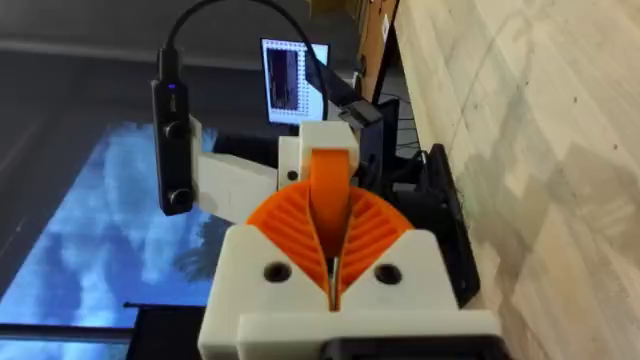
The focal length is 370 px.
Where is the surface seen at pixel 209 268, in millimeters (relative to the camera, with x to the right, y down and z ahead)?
(-614, 502, 1953)

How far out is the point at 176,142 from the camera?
0.307 metres

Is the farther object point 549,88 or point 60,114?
point 60,114

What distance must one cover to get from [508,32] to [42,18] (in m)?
2.809

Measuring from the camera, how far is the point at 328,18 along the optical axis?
7.400 ft

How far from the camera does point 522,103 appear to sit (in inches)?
12.01

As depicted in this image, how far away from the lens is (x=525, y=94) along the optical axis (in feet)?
0.987

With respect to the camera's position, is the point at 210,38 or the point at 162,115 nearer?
the point at 162,115

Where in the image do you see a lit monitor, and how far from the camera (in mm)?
[291, 81], 1997 mm

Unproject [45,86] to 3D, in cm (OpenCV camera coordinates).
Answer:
(-173.2, -54.8, 226.6)

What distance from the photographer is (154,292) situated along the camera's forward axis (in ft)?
6.215

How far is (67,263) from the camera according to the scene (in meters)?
1.913

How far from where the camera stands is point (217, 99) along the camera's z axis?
8.195ft

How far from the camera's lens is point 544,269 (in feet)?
0.869

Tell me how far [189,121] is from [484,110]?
28.1 cm

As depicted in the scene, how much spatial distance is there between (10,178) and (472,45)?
2.539 metres

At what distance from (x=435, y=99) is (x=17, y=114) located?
2620 mm

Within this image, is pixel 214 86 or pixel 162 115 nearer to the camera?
pixel 162 115
